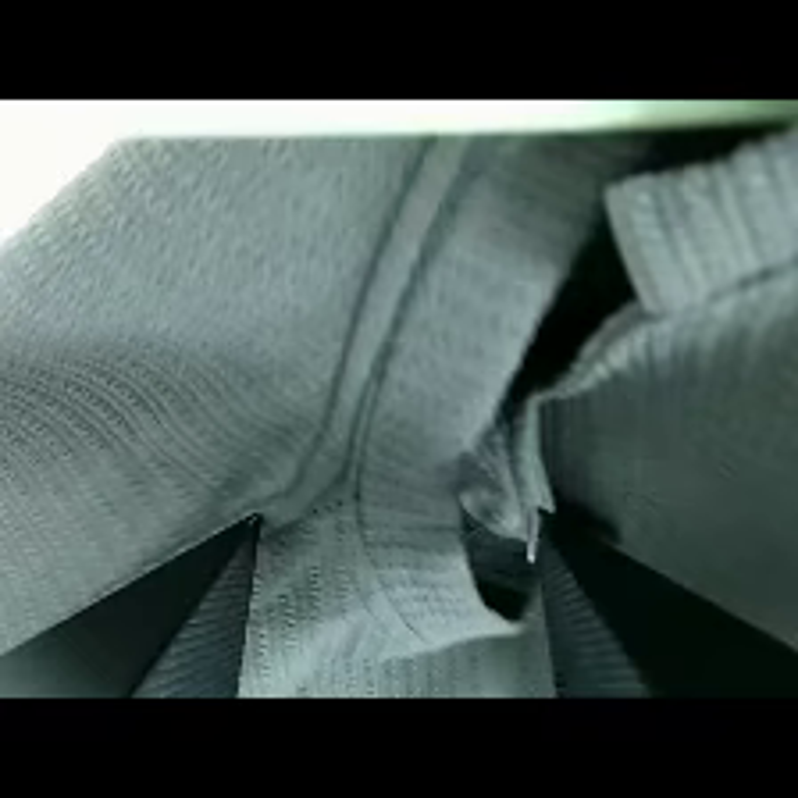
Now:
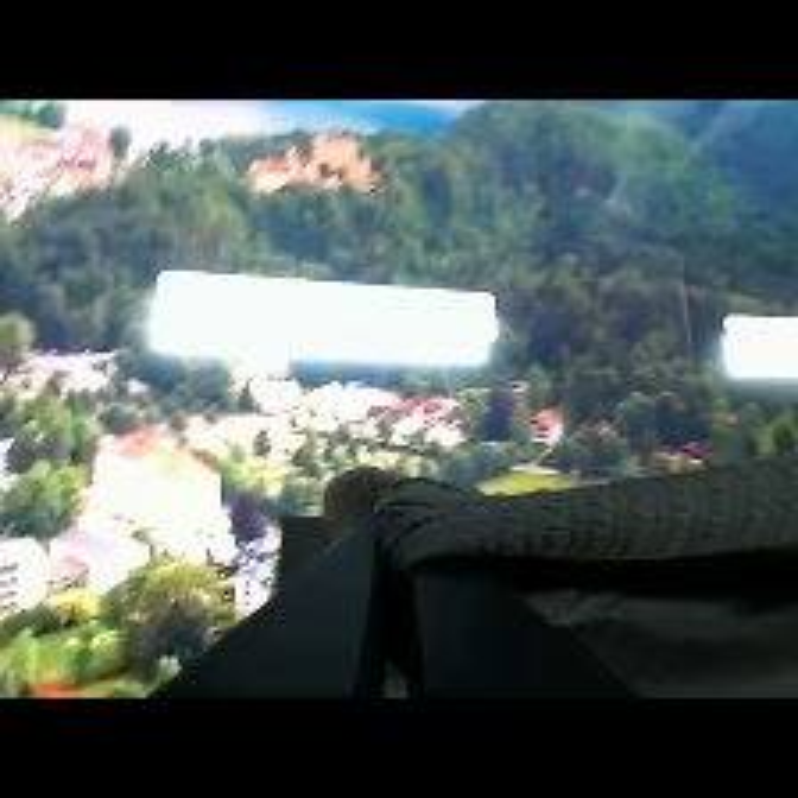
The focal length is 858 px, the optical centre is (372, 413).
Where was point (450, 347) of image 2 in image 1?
out of view
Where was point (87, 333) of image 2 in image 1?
out of view
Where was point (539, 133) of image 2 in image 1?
out of view
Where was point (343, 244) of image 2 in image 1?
out of view
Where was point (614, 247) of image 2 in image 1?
out of view
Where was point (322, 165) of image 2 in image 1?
out of view
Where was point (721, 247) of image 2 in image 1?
out of view
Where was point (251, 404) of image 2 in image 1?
out of view
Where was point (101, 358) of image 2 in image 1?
out of view
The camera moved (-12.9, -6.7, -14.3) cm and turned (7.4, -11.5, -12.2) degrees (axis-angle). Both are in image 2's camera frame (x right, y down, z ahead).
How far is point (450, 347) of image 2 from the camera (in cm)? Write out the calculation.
In image 1: out of view, so can't triangulate
Estimated depth ≈ 49.2 cm
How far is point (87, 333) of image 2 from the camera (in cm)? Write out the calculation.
In image 1: out of view, so can't triangulate
Estimated depth ≈ 43.1 cm
